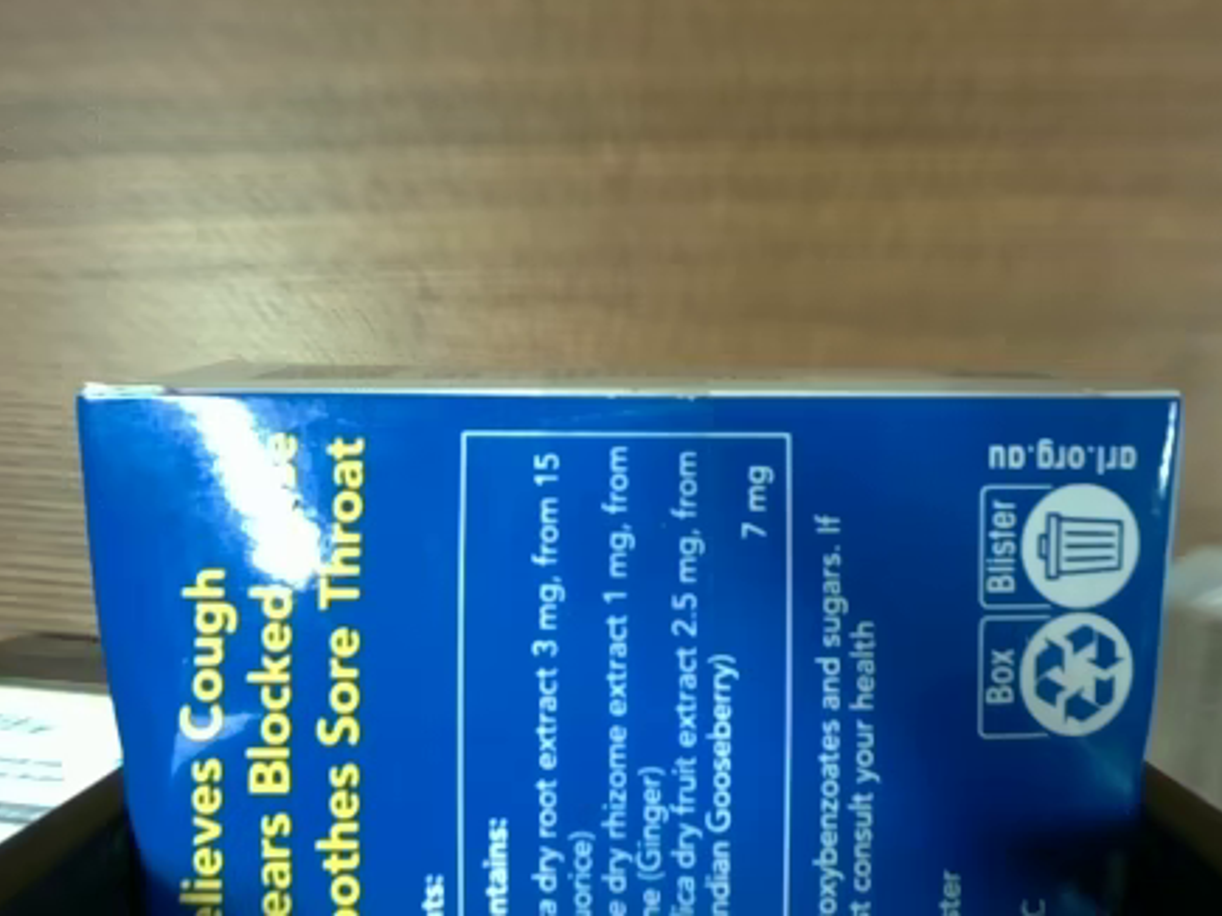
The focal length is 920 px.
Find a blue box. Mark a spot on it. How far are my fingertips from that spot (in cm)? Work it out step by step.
Where the fingertips would meet: at (639, 735), depth ≈ 9.5 cm
Blue box: at (580, 647), depth ≈ 6.5 cm
Forward = object depth − fingertip depth = 6.5 − 9.5 = -3.0 cm
Right of the fingertips ≈ -0.4 cm
Down from the fingertips ≈ -1.7 cm
Straight-line distance = √(forward² + right² + down²) = √((-3.0)² + (-0.4)² + (-1.7)²) = 3.5 cm
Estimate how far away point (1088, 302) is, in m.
0.194
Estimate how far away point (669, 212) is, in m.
0.195
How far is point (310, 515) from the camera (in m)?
0.066
